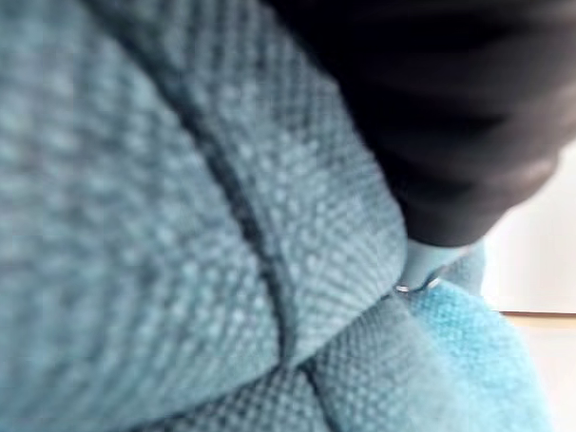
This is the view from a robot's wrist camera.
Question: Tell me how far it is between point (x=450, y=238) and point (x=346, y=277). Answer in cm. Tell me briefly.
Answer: The vector from point (x=450, y=238) to point (x=346, y=277) has a length of 3.5 centimeters.

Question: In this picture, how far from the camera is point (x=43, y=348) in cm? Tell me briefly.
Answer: The estimated depth of point (x=43, y=348) from the camera is 3.4 centimeters.

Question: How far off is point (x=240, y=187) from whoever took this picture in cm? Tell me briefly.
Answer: Looking through the camera, point (x=240, y=187) is about 4.4 centimeters away.

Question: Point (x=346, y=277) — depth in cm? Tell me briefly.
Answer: The estimated depth of point (x=346, y=277) from the camera is 6.0 centimeters.

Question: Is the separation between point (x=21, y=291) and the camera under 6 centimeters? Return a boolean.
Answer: true

